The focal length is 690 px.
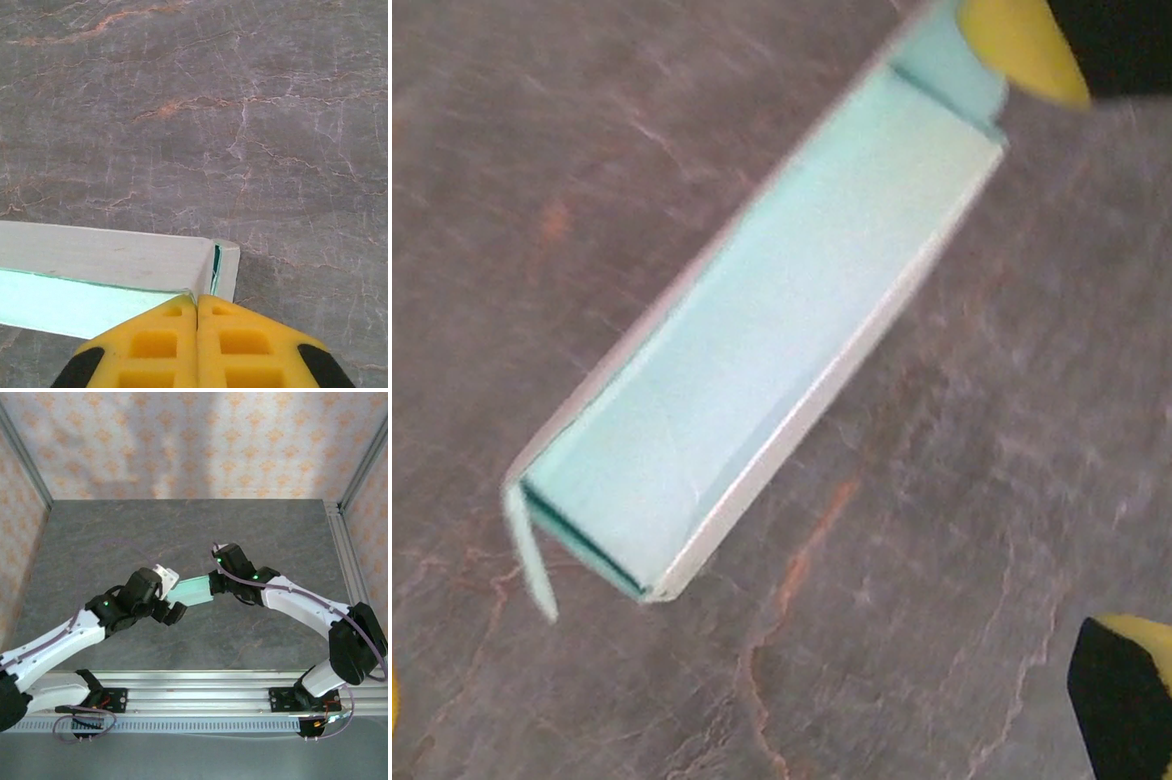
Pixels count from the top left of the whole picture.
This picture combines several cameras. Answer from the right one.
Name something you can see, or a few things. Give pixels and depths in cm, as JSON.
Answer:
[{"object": "box", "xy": [756, 338], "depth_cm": 16.3}]

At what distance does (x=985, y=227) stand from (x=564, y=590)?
22.3 cm

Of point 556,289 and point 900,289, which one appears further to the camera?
point 556,289

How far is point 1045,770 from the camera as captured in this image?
229 mm

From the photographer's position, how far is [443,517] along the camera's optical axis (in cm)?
25.0

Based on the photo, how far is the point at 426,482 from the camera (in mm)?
254

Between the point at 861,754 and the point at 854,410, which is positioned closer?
the point at 861,754

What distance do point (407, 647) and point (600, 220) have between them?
18.7 cm

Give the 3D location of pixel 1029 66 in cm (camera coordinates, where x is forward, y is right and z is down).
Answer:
(14.8, 5.1, -6.7)

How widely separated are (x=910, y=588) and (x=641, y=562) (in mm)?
129

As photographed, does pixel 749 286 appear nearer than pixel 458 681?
Yes

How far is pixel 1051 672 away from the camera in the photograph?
0.239m

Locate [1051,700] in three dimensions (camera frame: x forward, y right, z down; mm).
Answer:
(237, 90, 104)

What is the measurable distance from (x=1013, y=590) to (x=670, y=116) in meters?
0.246

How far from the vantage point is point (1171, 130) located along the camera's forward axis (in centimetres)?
31.6

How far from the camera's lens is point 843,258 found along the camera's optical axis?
0.171m

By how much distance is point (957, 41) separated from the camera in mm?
169

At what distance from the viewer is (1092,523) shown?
0.257m
